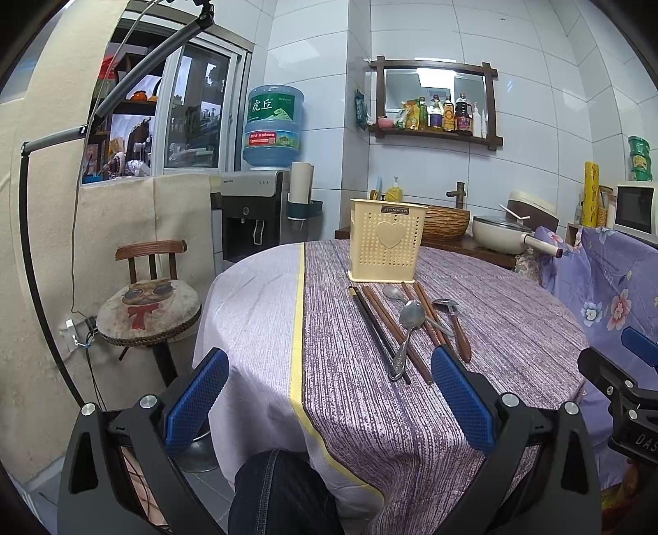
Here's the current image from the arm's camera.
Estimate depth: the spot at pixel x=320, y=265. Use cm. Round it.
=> Approx. 56 centimetres.
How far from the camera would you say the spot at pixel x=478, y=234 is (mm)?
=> Approx. 900 millimetres.
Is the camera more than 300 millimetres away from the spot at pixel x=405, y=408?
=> No.
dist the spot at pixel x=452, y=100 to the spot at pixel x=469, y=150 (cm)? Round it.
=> Approx. 31 centimetres.
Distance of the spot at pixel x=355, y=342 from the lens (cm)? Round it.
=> Approx. 29 centimetres.
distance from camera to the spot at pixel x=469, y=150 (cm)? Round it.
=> Approx. 111 centimetres.
